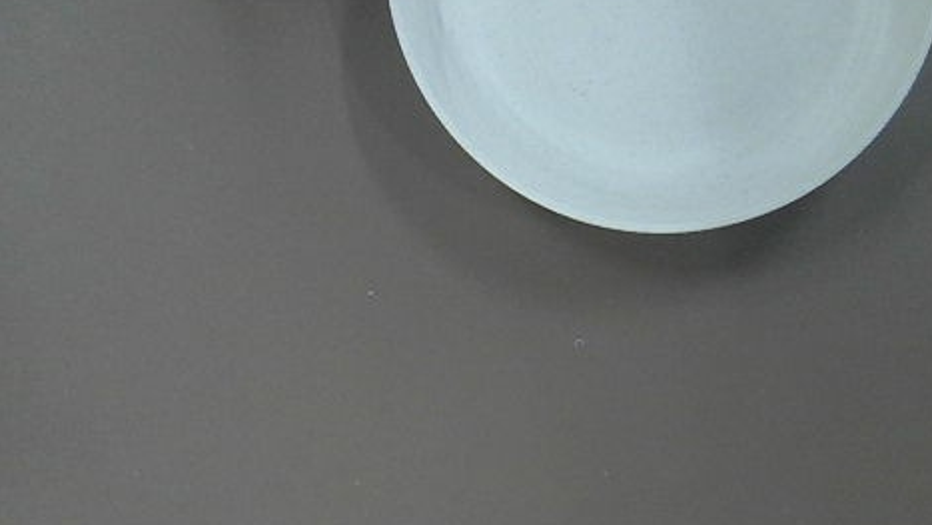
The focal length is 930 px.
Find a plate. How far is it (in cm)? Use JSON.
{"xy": [661, 70], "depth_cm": 35.3}
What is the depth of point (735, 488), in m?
0.352
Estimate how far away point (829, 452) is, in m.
0.351
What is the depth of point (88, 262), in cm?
36.1
